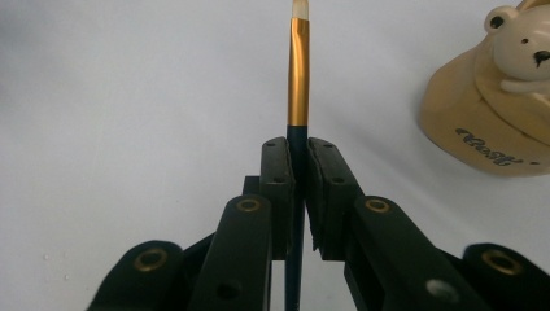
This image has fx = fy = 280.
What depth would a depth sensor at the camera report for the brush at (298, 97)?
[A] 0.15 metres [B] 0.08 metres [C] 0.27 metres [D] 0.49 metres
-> B
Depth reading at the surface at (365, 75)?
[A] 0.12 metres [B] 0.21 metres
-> B
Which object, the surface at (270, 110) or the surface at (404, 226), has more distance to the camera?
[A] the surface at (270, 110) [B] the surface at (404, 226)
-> A
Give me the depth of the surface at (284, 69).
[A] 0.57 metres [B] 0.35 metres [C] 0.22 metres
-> C
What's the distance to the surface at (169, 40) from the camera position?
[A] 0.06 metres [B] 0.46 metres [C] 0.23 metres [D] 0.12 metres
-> C
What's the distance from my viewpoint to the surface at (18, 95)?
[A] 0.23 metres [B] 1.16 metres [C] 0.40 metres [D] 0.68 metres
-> A
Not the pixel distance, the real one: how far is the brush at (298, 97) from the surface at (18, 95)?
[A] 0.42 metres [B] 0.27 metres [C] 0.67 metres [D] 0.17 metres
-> B
